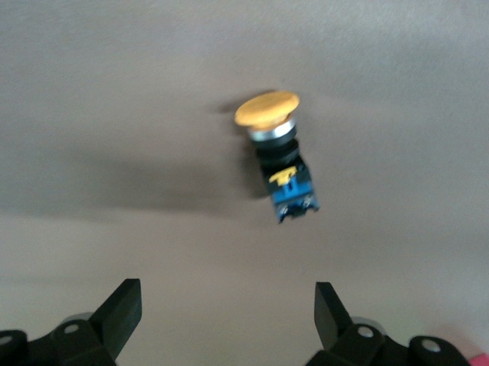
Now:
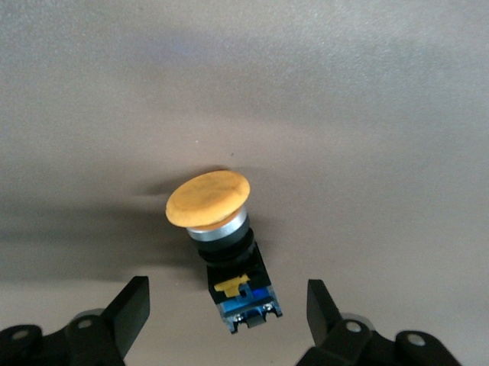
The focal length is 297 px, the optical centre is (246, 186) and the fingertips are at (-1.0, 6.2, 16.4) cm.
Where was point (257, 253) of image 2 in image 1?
[301, 157]
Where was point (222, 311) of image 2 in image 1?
[273, 201]
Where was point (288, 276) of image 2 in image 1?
[322, 191]
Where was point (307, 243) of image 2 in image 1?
[340, 162]
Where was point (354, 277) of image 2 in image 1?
[376, 198]
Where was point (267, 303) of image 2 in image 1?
[308, 197]
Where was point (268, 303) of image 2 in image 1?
[308, 199]
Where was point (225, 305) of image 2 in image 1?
[275, 195]
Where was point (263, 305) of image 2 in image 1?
[304, 200]
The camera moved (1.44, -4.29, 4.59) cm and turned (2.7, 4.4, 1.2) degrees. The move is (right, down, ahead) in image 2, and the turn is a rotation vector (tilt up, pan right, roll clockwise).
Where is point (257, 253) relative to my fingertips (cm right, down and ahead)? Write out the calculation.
Match in image 1: (301, 157)
Lens distortion: small
Without the rotation = (301, 157) rotated by (-2.7, -4.4, -1.2) degrees = (277, 170)
Parallax in y = 170 − 253 = -83 px
Pixels from centre = 170 − 186 = -16 px
Depth = (focal length × move down − pixels from centre × move ahead) / parallax = (297 × (-4.29) − (-16) × 4.59) / (-83) = (-1274.13 − (-73.44)) / (-83) = -1200.69 / (-83) = 14.5 cm
Right of the camera = (x − centre x) × depth / focal length = (257 − 246) × 14.5 / 297 = 0.5 cm
Down from the camera = (y − centre y) × depth / focal length = (253 − 186) × 14.5 / 297 = 3.3 cm
Offset = (right, down, depth) − fingertips = (0.5, 3.3, 14.5) − (-1.0, 6.2, 16.4) = (1.5, -2.9, -1.9) cm
Would the fingertips close on that exact spot? no
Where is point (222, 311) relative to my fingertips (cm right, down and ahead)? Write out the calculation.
Match in image 1: (273, 201)
Lens distortion: small
Without the rotation = (273, 201) rotated by (-2.7, -4.4, -1.2) degrees = (251, 215)
Parallax in y = 215 − 311 = -96 px
Pixels from centre = 215 − 186 = 29 px
Depth = (focal length × move down − pixels from centre × move ahead) / parallax = (297 × (-4.29) − 29 × 4.59) / (-96) = (-1274.13 − 133.11) / (-96) = -1407.24 / (-96) = 14.7 cm
Right of the camera = (x − centre x) × depth / focal length = (222 − 246) × 14.7 / 297 = -1.2 cm
Down from the camera = (y − centre y) × depth / focal length = (311 − 186) × 14.7 / 297 = 6.2 cm
Offset = (right, down, depth) − fingertips = (-1.2, 6.2, 14.7) − (-1.0, 6.2, 16.4) = (-0.2, 0.0, -1.7) cm
Would the fingertips close on that exact spot? yes
